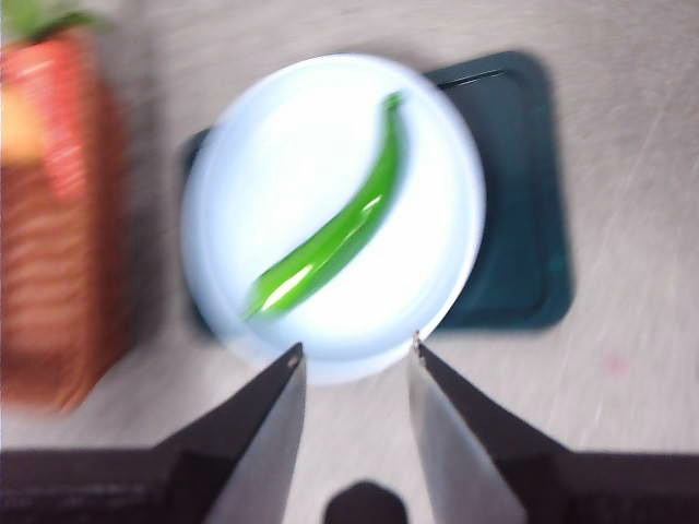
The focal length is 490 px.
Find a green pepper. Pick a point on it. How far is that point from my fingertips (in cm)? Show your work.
Where the fingertips would meet: pixel (362, 378), depth ≈ 12.3 cm
Green pepper: pixel (321, 257), depth ≈ 29.6 cm
Ahead = object depth - fingertip depth = 29.6 - 12.3 = 17.3 cm
Right of the fingertips ≈ -2.3 cm
Down from the fingertips ≈ -3.2 cm
Straight-line distance = √(ahead² + right² + down²) = √(17.3² + (-2.3)² + (-3.2)²) = 17.7 cm
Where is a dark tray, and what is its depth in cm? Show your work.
Pixel: (518, 288)
Edges: (492, 56), (507, 327)
Apparent span = √((507 - 492)² + (327 - 56)²) = 271 px
Real span ≈ 15.6 cm
Depth = focal length · real span / apparent span = 490 · 15.6 / 271 = 28.2 cm
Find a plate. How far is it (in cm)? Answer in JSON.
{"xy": [289, 152], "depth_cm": 33.8}
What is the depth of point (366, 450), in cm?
31.5
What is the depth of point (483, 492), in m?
0.079
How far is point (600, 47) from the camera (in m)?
0.266
